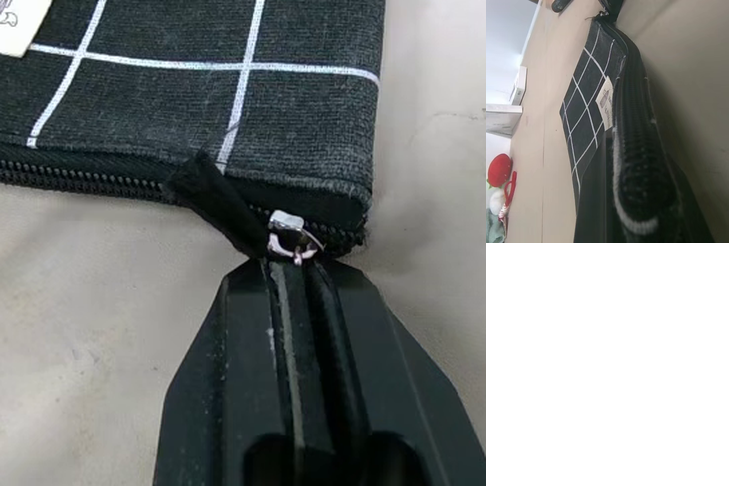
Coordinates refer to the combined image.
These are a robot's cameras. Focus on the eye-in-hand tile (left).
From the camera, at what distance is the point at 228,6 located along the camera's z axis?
0.114 metres

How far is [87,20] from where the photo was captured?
118 millimetres

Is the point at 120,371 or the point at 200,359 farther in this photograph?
the point at 120,371

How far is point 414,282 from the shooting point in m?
0.100

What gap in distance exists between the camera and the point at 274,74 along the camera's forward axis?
0.105 metres

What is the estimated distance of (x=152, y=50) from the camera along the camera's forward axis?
0.362 ft

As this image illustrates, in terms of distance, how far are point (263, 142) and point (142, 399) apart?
0.052 metres

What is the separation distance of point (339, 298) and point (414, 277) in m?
0.033

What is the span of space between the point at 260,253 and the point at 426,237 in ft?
0.120

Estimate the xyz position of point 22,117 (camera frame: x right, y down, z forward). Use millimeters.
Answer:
(-44, -25, 104)

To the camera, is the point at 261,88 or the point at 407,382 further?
the point at 261,88

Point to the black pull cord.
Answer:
(217,205)

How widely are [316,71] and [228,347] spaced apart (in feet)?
0.208

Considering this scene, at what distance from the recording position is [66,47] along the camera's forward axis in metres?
0.114

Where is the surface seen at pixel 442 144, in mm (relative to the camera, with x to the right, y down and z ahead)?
(43, -21, 112)

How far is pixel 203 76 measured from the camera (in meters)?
0.106

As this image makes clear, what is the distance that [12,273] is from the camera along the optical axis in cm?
10.8
